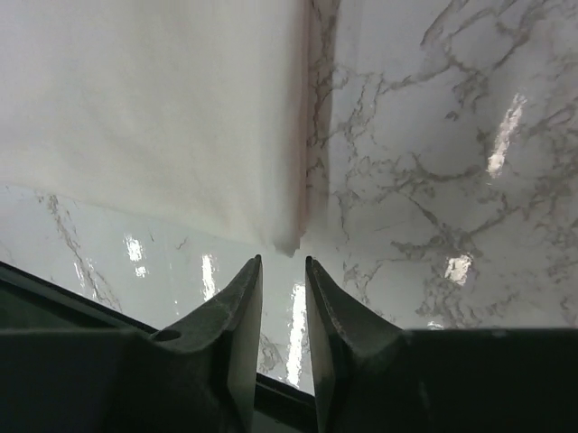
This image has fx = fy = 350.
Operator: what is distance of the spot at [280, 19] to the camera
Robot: About 127 millimeters
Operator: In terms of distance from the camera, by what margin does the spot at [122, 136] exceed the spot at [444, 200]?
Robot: About 34 millimeters
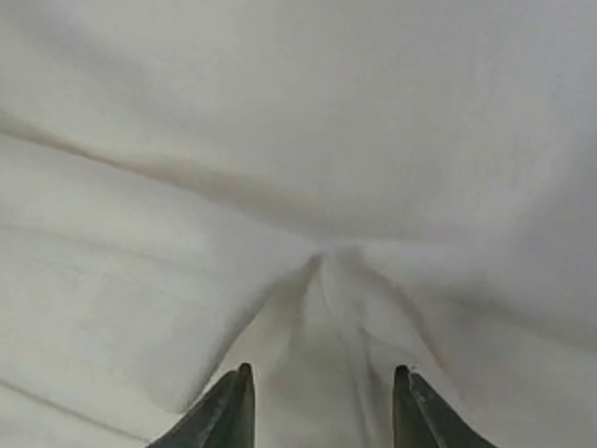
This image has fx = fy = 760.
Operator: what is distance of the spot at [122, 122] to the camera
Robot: About 175 millimeters
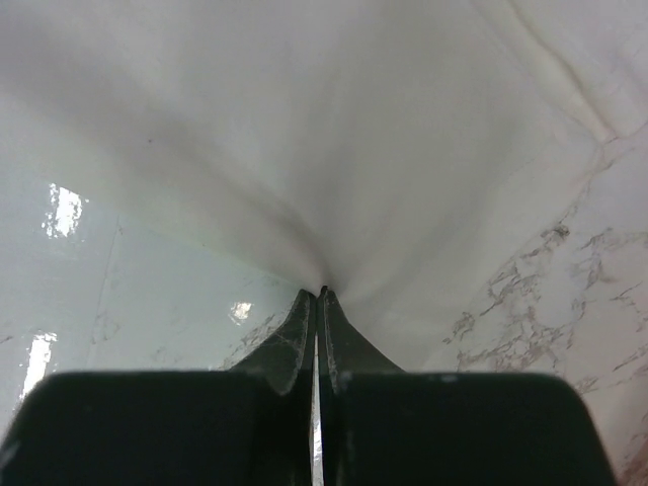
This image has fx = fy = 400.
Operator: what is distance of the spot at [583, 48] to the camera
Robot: About 134 millimeters
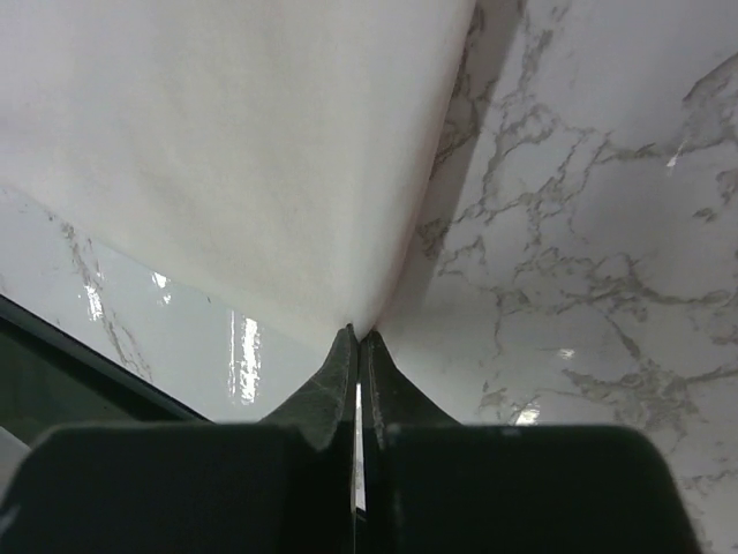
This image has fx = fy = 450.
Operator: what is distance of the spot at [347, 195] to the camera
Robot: About 138 millimeters
